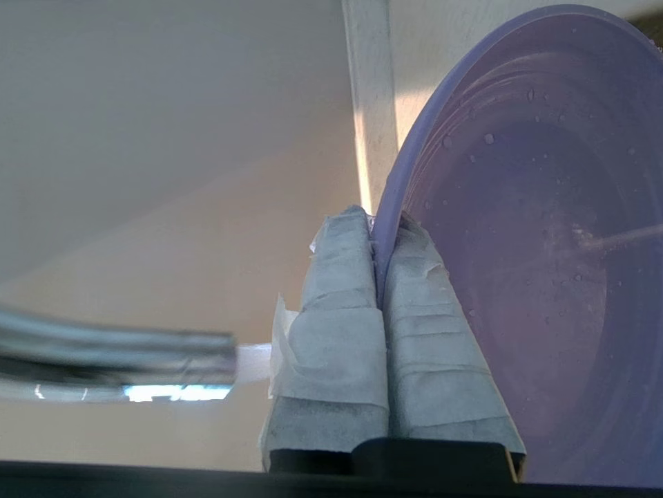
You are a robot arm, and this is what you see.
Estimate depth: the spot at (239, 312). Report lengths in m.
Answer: ~0.522 meters
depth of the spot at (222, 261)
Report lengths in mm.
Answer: ~507 millimeters
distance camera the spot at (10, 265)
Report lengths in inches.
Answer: ~16.6 inches
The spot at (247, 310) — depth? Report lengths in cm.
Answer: ~52.6 centimeters
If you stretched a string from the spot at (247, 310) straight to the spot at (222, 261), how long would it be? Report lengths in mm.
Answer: ~66 millimeters
